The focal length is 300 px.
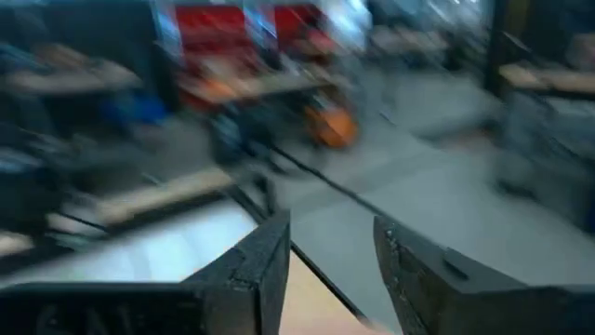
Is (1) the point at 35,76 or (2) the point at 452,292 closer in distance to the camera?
(2) the point at 452,292

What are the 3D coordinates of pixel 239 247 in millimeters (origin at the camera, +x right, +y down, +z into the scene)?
(-15, 20, 75)

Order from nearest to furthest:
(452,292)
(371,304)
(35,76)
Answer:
(452,292)
(371,304)
(35,76)

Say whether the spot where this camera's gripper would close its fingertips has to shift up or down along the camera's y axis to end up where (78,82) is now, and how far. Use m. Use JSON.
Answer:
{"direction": "up", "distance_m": 0.746}

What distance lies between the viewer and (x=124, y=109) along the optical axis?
3.045 meters

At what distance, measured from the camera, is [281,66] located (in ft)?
11.031

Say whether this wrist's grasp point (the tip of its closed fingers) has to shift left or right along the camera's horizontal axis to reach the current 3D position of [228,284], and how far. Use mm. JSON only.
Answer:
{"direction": "left", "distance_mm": 24}

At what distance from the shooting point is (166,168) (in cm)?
278.8

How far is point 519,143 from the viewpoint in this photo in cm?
206.6

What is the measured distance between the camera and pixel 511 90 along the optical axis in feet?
6.650

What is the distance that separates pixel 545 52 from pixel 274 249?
3746mm

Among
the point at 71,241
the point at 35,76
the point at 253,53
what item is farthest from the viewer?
the point at 253,53

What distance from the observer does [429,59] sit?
4237 millimetres

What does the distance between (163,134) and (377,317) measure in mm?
2969

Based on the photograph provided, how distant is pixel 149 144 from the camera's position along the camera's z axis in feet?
10.514

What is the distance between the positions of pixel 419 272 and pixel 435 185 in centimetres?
238.8

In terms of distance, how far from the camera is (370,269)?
156.6 cm

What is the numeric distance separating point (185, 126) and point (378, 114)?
242.4 cm

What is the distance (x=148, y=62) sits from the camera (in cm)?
316.7

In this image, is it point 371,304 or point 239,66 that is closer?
point 371,304

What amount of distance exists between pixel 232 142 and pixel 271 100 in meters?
0.685

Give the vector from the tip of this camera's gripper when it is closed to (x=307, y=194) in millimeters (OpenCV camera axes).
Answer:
(54, 171, 2192)

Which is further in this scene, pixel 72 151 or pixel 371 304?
pixel 72 151

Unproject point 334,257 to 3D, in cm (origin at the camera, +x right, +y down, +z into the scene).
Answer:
(19.7, 49.0, 167.8)

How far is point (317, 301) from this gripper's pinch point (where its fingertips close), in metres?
0.294

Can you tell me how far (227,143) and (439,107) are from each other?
2861 millimetres

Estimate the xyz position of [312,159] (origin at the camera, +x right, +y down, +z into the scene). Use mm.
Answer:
(130, -87, 2809)
